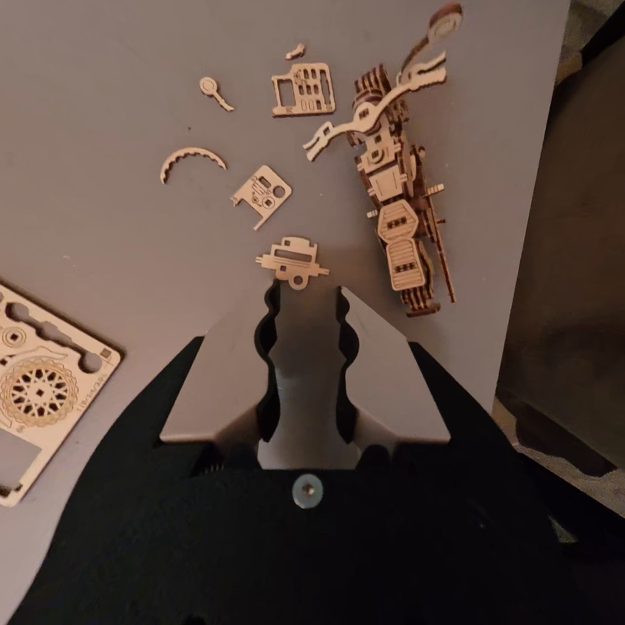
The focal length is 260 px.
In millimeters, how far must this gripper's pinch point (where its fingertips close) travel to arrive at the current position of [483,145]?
151

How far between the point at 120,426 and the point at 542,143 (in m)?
0.294

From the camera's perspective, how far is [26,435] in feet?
0.431

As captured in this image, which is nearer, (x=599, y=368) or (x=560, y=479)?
(x=599, y=368)

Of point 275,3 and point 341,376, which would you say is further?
point 275,3

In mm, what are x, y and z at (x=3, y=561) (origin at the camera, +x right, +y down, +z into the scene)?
(-155, 125, 132)

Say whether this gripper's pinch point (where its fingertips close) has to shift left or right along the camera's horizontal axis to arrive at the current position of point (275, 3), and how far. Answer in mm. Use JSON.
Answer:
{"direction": "left", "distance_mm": 22}

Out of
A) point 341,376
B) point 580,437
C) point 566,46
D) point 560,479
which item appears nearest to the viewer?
point 341,376

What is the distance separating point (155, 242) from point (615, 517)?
44.8 centimetres

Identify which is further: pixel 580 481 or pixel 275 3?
pixel 580 481

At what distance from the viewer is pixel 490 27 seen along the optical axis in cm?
17.5

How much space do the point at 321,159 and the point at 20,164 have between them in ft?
0.517

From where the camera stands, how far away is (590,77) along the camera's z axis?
0.184 m

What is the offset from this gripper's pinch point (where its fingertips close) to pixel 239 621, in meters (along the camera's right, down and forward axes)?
(-0.010, 0.058, -0.116)

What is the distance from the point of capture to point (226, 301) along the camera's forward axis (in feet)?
0.491

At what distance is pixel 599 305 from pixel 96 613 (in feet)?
0.789

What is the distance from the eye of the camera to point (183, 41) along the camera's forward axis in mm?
146

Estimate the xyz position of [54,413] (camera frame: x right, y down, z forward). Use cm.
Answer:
(-13.1, 5.1, 13.3)

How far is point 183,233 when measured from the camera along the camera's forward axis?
0.146 meters

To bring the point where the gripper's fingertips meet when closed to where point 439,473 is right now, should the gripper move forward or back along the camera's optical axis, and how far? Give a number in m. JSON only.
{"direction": "back", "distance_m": 0.096}

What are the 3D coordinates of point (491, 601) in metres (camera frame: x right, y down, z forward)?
(0.026, 0.042, 0.038)

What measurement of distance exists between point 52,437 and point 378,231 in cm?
19.5

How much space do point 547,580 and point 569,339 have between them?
178 mm

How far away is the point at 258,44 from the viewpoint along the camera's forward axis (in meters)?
0.152

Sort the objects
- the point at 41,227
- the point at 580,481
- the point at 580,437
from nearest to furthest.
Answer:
1. the point at 41,227
2. the point at 580,437
3. the point at 580,481

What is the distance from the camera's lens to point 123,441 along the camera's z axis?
6.2cm

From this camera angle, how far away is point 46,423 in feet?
0.436
